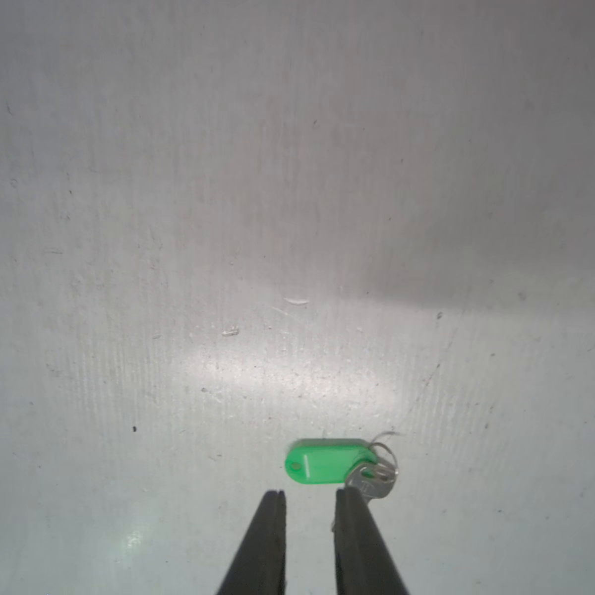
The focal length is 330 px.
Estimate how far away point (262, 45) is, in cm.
12.3
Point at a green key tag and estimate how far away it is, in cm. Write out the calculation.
Location: (320, 461)
Edges: (285, 461), (377, 461)
Apparent size = 377 - 285 = 92 px
Physical size ≈ 4.6 cm
Depth = focal length * physical size / apparent size = 330 * 4.6 / 92 = 16.5 cm
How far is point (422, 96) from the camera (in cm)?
12.0
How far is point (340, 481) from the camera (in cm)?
17.2
